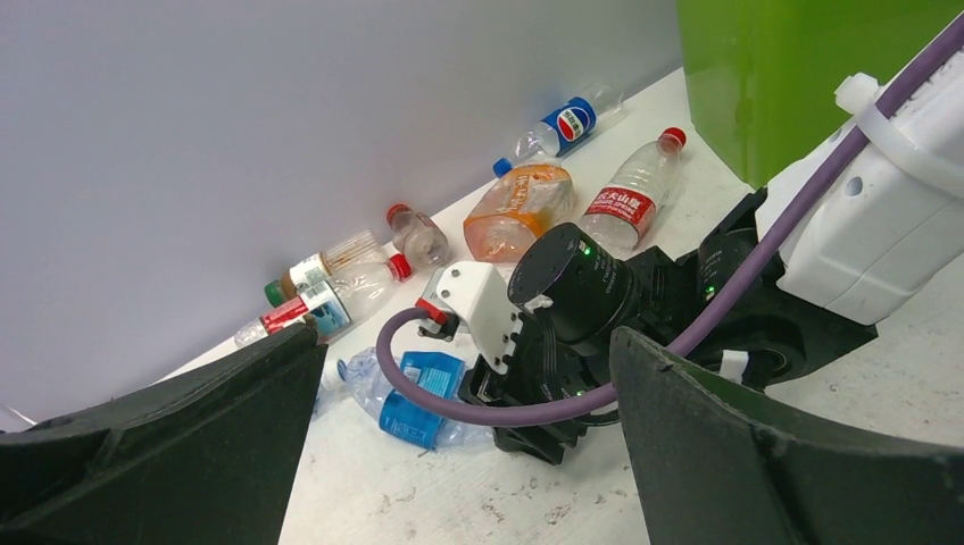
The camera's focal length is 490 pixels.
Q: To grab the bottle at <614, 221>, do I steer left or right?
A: That's right.
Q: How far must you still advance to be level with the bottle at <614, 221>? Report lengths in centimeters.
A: Close to 30.6 cm.
